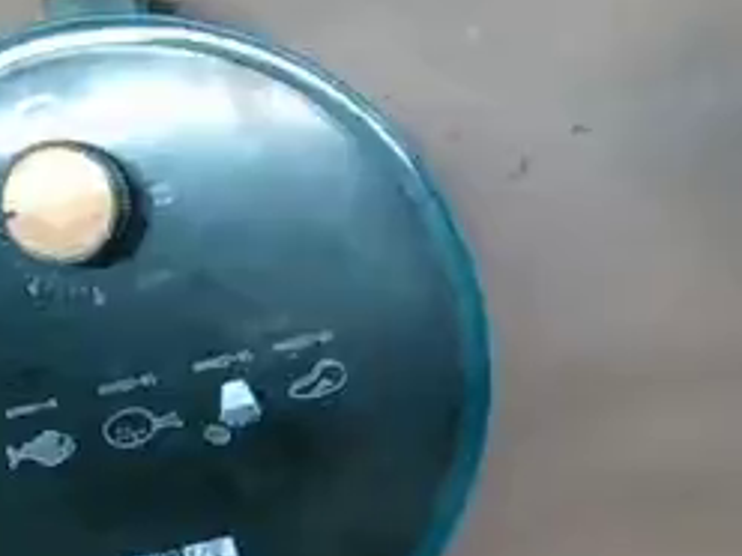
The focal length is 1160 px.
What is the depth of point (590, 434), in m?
0.599
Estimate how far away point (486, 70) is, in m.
0.575
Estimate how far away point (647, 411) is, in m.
0.596
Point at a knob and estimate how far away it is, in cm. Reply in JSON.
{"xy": [61, 204], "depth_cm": 31.4}
